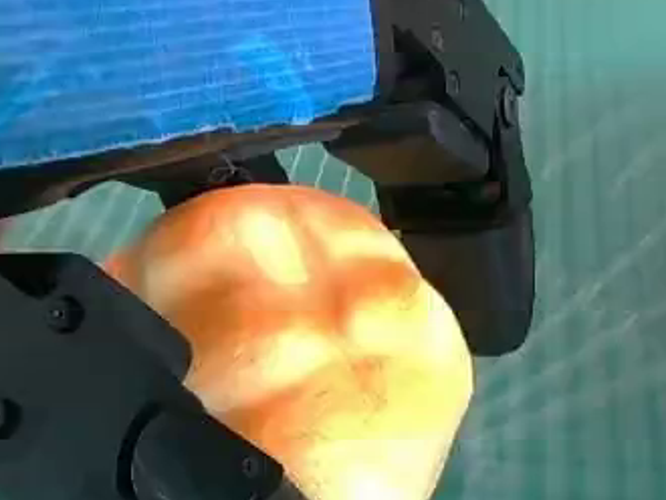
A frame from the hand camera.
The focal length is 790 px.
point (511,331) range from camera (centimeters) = 15.1
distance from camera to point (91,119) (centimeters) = 6.7
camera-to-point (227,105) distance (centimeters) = 7.7
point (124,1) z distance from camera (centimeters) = 6.9
